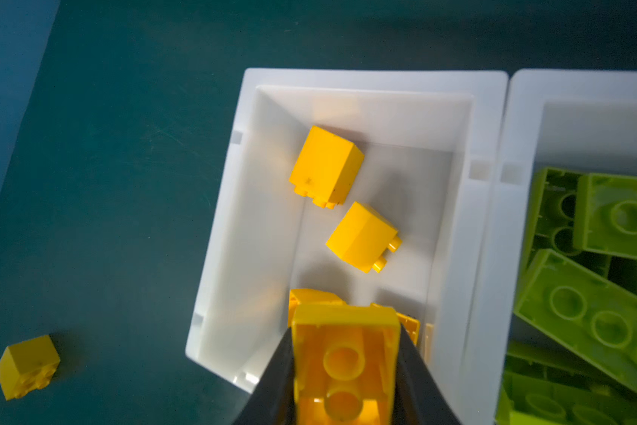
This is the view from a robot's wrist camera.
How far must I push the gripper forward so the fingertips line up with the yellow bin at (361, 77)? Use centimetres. 7cm
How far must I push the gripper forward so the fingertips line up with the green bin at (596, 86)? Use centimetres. 3cm
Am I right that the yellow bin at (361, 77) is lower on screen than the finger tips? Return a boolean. false
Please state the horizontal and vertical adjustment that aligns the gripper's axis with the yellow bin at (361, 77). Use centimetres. 1cm right; 8cm up
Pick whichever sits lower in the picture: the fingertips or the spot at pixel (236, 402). the spot at pixel (236, 402)
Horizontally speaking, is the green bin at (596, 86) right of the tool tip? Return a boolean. true
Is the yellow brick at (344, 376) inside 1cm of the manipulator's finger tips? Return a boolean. false
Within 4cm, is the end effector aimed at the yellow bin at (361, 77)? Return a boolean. false
